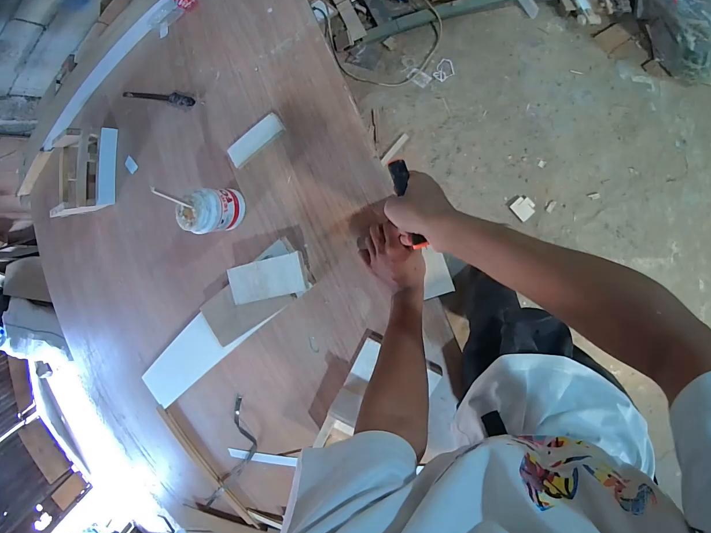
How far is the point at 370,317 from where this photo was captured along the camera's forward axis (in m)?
0.644

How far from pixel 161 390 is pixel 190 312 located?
0.263m

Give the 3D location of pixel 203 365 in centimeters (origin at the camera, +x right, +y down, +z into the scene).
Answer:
(-35.4, 21.0, 73.4)

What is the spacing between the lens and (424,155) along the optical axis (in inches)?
50.94

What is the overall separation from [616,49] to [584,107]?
0.369 m

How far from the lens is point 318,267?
25.80 inches

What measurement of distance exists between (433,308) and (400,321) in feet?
0.446

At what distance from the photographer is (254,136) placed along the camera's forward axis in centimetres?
64.6

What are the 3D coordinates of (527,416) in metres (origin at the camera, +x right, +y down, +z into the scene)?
(0.217, 0.193, 0.389)

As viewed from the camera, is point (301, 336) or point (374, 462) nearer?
point (374, 462)

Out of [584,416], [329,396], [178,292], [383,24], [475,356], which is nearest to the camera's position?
[584,416]

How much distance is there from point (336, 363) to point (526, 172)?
1.026 meters

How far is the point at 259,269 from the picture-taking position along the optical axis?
2.054 ft

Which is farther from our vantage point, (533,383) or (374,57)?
(374,57)

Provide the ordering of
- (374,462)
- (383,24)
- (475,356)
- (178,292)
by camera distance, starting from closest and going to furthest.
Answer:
(374,462), (475,356), (178,292), (383,24)

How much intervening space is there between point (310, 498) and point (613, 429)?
1.313ft

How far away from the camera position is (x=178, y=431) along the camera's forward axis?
831 millimetres

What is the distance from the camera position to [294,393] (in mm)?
715

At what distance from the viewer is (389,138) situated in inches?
51.94

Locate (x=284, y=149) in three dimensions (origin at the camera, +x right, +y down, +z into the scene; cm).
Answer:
(-13.9, -22.1, 64.0)

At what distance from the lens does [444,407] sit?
0.621 meters

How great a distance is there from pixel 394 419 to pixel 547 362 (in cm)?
25.3

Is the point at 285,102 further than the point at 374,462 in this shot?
Yes
